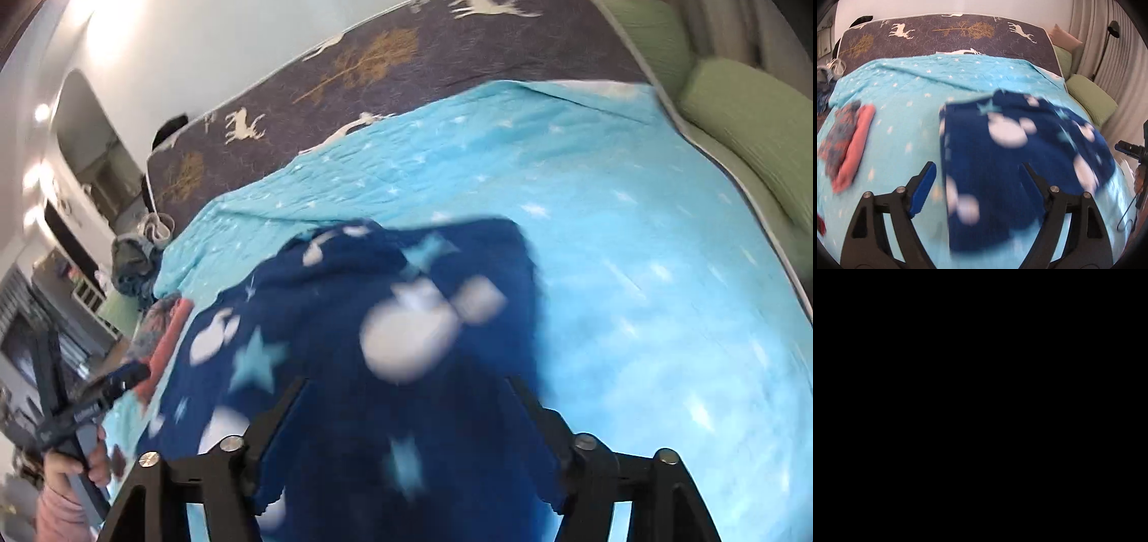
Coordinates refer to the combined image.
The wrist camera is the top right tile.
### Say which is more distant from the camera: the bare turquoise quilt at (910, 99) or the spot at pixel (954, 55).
the spot at pixel (954, 55)

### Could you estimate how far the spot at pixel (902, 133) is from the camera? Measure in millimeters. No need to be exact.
The depth is 231 mm.

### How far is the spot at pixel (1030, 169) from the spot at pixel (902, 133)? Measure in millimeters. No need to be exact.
It's about 241 mm.

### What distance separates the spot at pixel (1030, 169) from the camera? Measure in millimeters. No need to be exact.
Looks like 95 mm.

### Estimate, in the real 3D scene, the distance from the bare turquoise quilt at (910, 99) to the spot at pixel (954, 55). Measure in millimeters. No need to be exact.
Around 367 mm.

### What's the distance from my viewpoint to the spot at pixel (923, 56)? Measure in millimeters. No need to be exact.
Close to 539 mm.

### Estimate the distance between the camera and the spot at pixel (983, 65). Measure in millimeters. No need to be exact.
Depth: 579 mm.

